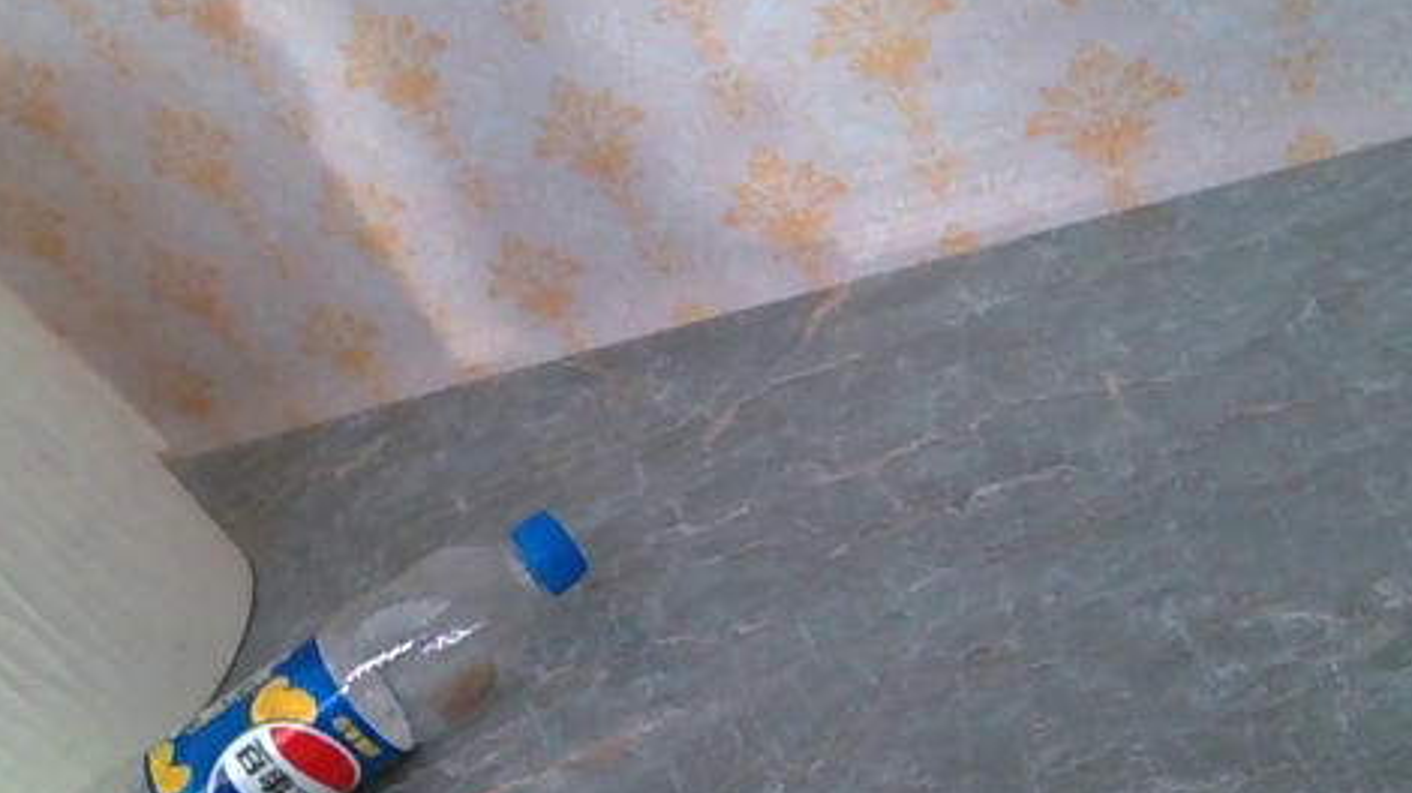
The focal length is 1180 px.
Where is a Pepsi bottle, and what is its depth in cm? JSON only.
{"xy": [407, 665], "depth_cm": 41.6}
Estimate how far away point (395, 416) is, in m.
0.657
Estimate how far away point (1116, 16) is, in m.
0.442
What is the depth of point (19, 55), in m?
0.579
